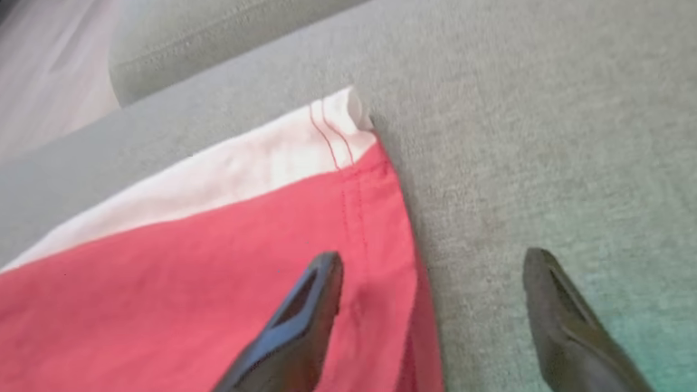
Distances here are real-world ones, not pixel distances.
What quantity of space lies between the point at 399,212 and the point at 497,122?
1.78 inches

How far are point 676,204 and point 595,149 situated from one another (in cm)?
2.7

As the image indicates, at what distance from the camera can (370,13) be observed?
0.735 feet

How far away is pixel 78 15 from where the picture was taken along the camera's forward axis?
1.893m

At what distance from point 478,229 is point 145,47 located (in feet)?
1.372

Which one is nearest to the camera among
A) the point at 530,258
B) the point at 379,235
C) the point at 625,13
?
the point at 530,258

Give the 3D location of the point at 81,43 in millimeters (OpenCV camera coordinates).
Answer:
(-895, -515, 1695)

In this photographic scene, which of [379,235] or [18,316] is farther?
[18,316]

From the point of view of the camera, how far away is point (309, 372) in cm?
8.3

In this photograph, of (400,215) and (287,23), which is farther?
(287,23)

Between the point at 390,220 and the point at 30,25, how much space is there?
2511 millimetres

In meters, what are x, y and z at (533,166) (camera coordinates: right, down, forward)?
(0.053, -0.009, 0.122)

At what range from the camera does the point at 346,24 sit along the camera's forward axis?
229 mm

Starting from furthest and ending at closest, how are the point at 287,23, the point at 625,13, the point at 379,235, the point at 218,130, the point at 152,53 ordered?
1. the point at 152,53
2. the point at 287,23
3. the point at 218,130
4. the point at 625,13
5. the point at 379,235

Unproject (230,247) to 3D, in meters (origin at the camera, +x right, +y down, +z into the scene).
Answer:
(-0.032, 0.015, 0.131)

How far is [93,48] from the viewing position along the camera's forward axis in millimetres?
1610

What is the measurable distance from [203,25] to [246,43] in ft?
0.136

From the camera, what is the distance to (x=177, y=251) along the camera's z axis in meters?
0.135

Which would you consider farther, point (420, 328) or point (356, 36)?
point (356, 36)

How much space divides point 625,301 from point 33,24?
2.552 meters

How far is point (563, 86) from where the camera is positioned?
13.5cm

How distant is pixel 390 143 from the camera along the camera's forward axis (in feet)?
0.504

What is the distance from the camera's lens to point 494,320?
102mm
